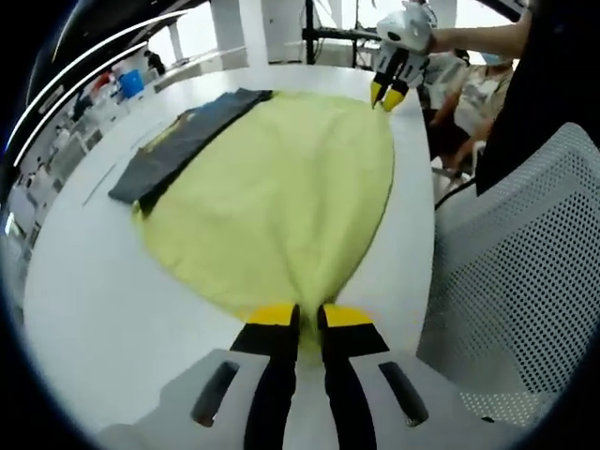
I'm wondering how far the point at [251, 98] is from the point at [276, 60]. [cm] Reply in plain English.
The point at [251, 98] lies at a distance from the point at [276, 60] of about 493.3 cm.
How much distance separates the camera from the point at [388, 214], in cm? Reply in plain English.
The camera sees the point at [388, 214] at a depth of 16.3 cm.
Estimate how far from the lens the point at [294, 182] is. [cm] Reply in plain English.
The z-distance from the camera to the point at [294, 182] is 18.5 cm.
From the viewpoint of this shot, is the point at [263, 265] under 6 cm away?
no
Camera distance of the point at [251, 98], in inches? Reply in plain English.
The point at [251, 98] is at a depth of 12.2 in.
